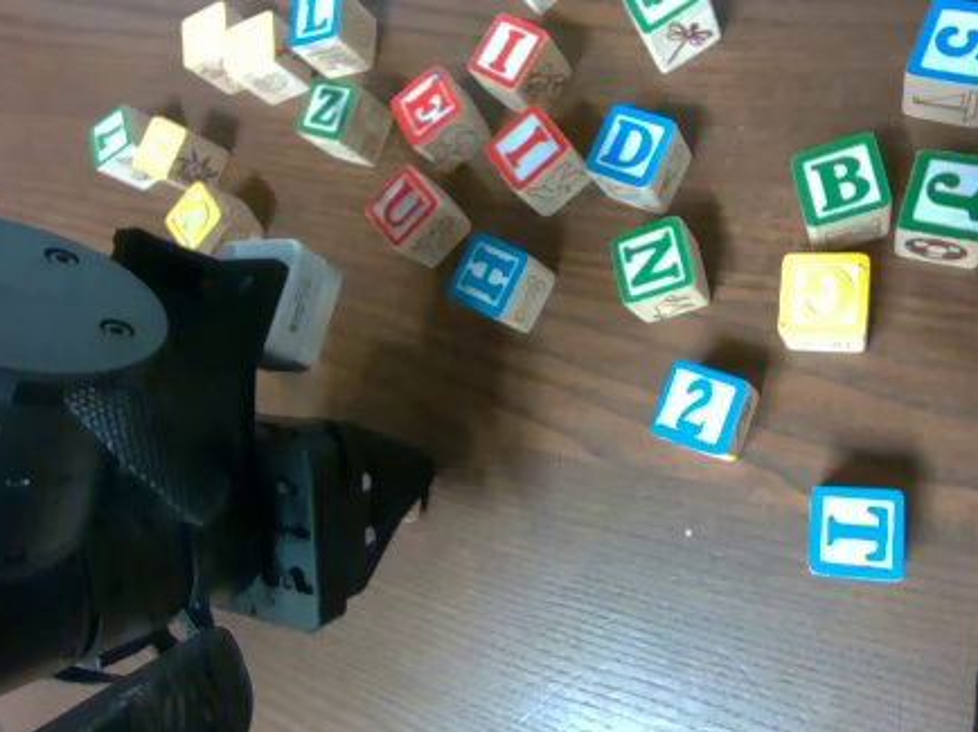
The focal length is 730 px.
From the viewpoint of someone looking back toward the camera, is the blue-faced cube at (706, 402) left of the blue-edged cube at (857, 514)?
no
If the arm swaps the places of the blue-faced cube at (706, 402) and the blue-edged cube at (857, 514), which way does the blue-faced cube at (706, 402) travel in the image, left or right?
right
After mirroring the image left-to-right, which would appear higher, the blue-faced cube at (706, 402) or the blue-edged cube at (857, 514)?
the blue-faced cube
